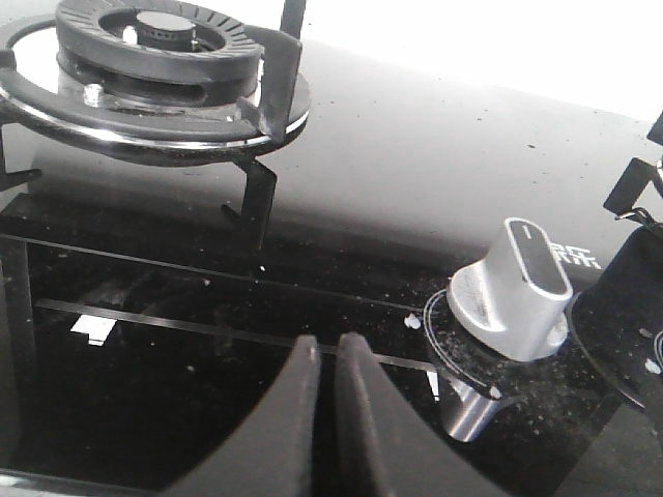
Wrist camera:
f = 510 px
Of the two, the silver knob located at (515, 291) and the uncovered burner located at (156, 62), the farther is the uncovered burner.
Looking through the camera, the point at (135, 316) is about 164 mm away.
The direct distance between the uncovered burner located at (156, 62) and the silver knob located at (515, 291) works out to 202 mm.
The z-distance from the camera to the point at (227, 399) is 147 mm.
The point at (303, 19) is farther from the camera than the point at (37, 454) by 249 mm.
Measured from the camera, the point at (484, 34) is 562 mm away.
